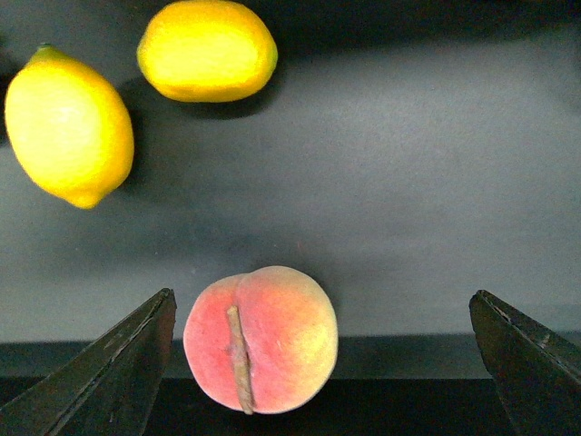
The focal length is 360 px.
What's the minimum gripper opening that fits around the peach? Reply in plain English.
From the image, the width of the peach is estimated at 79 mm.

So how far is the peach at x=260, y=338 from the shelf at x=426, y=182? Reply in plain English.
Taking depth into account, the peach and the shelf are 137 mm apart.

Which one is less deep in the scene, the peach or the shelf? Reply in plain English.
Out of the peach and the shelf, closest to the camera is the peach.

